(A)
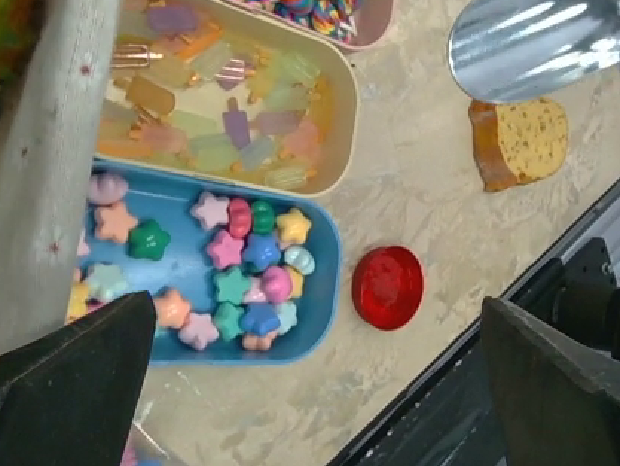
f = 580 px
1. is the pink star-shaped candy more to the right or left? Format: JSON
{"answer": "left"}
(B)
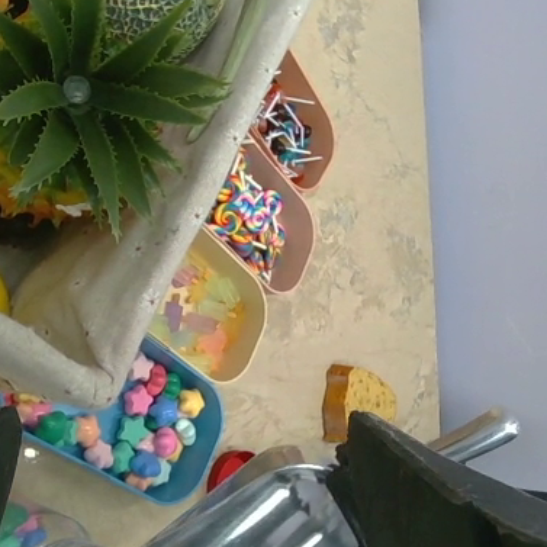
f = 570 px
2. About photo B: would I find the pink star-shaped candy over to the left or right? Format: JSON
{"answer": "left"}
